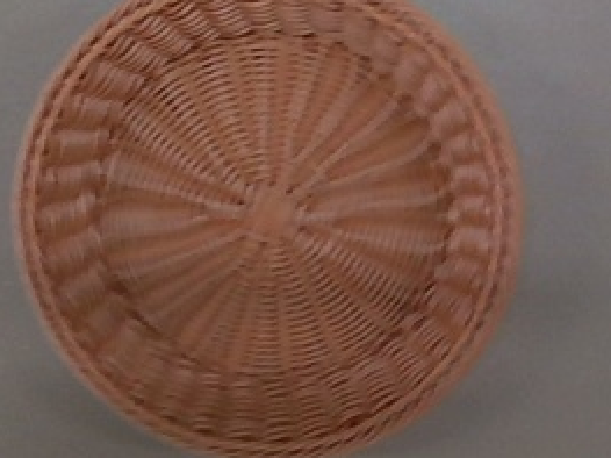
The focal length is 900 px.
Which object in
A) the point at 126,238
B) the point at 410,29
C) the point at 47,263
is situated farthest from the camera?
the point at 126,238

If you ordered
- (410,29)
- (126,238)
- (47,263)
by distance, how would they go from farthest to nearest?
(126,238) → (47,263) → (410,29)

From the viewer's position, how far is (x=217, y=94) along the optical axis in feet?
1.821

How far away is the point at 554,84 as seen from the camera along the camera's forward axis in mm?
559

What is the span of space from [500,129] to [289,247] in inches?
5.93

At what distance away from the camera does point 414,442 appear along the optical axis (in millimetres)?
597

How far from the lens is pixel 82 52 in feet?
1.679

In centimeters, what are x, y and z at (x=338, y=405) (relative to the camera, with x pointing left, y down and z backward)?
(-2.1, 11.1, -55.9)

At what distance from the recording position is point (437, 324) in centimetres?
54.7

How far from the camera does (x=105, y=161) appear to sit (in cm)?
56.3

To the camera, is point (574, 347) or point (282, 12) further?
point (574, 347)

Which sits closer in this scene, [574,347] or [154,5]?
[154,5]

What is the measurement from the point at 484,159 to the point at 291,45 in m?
0.135

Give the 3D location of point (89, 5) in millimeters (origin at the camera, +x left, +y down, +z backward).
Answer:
(132, -136, -563)

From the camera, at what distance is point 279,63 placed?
0.549 metres

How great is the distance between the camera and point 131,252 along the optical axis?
573 mm

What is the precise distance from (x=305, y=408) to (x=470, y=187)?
171 millimetres

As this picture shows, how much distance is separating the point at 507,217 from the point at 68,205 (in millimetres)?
262

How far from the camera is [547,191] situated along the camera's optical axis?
1.864 ft

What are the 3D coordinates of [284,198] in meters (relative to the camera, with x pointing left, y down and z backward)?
(0.013, -0.018, -0.561)

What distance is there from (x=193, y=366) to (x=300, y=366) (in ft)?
0.225

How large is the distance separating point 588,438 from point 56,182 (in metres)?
0.380

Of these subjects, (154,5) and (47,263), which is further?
(47,263)
